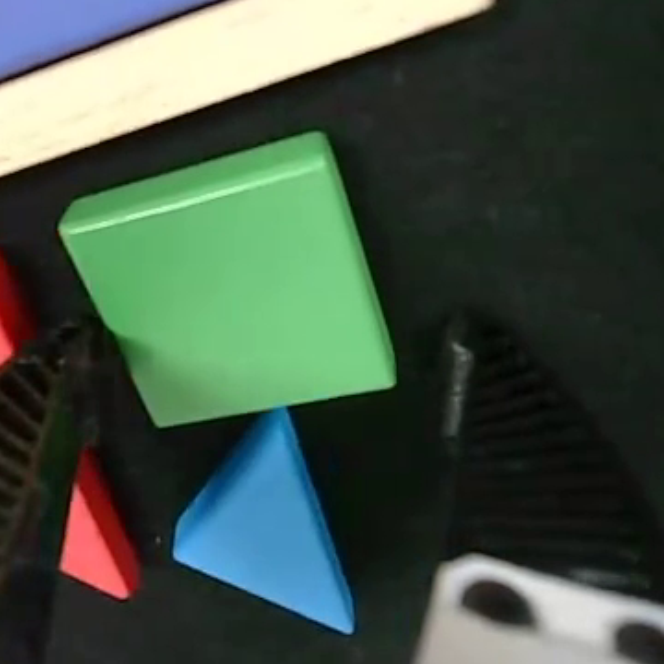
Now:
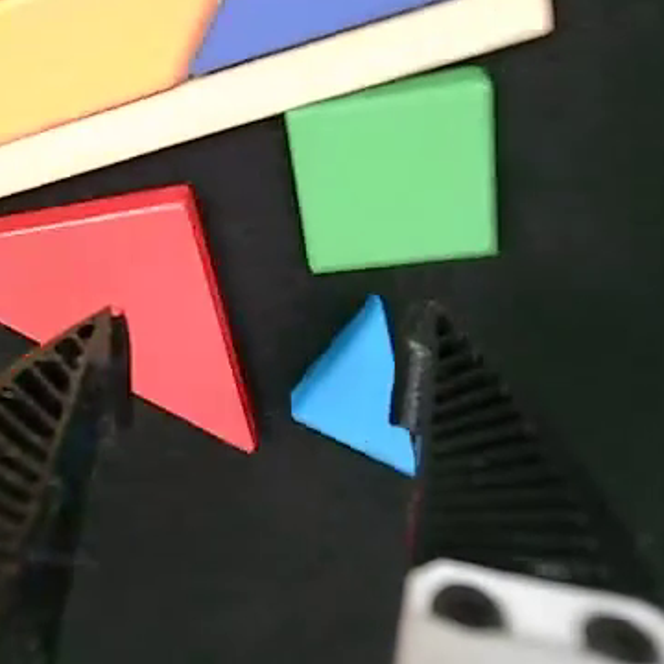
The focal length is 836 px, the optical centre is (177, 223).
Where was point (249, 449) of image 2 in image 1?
[124, 595]
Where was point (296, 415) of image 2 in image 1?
[178, 557]
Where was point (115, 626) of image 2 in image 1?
out of view
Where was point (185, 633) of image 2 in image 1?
out of view
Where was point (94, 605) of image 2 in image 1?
out of view
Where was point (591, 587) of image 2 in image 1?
on the gripper
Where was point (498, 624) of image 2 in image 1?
on the gripper
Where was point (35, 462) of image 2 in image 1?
on the gripper
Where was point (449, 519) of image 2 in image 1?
on the gripper
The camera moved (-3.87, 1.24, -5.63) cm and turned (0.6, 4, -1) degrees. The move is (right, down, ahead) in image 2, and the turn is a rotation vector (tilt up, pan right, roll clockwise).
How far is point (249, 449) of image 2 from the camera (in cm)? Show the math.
Match in image 1: (124, 595)
Lens distortion: small
Corrected for the turn = (124, 595) rotated by (-0.6, -4, 1) degrees = (58, 607)
Shift in x = 58 − 249 = -191 px
Pixels from centre = 58 − 177 = -119 px
Depth = (focal length × move right − pixels from centre × move ahead) ÷ shift = (836 × (-3.87) − (-119) × (-5.63)) ÷ (-191) = (-3235.32 − 669.97) ÷ (-191) = -3905.29 ÷ (-191) = 20.4 cm
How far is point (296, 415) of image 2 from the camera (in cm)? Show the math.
Match in image 1: (178, 557)
Lens distortion: small
Corrected for the turn = (178, 557) rotated by (-0.6, -4, 1) degrees = (113, 568)
Shift in x = 113 − 296 = -183 px
Pixels from centre = 113 − 177 = -64 px
Depth = (focal length × move right − pixels from centre × move ahead) ÷ shift = (836 × (-3.87) − (-64) × (-5.63)) ÷ (-183) = (-3235.32 − 360.32) ÷ (-183) = -3595.64 ÷ (-183) = 19.6 cm
